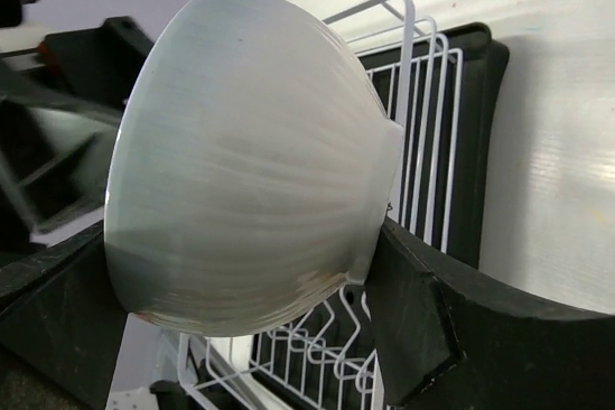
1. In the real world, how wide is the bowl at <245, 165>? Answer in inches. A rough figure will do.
3 inches or so.
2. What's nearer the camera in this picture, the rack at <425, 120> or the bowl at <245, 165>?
The bowl is nearer the lens.
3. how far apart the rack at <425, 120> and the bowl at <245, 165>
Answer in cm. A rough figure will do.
Approximately 33 centimetres.
